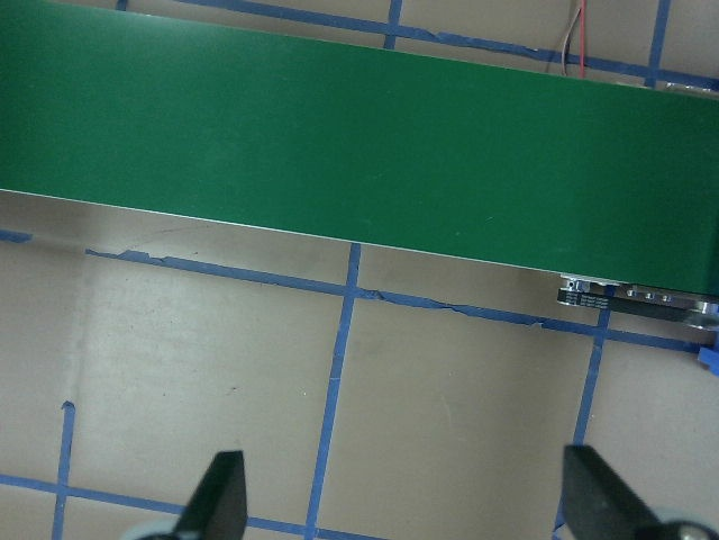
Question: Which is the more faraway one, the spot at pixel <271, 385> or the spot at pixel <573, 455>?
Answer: spot at pixel <271, 385>

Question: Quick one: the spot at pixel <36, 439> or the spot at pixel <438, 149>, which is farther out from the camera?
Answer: spot at pixel <36, 439>

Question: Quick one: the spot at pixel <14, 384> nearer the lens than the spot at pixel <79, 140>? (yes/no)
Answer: No

